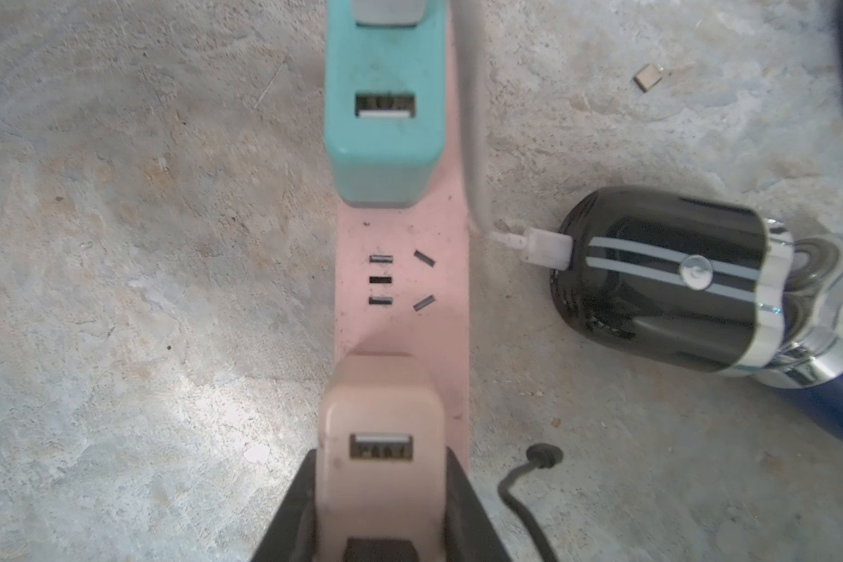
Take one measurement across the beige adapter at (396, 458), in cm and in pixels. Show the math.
Actual span: about 2.5 cm
Edges: (317, 457), (446, 460)
Span in pixels = sqrt((446 - 317)^2 + (460 - 457)^2) = 129 px
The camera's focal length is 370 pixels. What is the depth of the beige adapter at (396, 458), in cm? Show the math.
Distance = focal length * actual span / span in pixels = 370 * 2.5 / 129 = 7.2 cm
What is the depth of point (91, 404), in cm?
14.2
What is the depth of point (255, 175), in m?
0.150
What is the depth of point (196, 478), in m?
0.141
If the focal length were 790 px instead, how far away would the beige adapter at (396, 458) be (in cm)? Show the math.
Distance = focal length * actual span / span in pixels = 790 * 2.5 / 129 = 15.3 cm
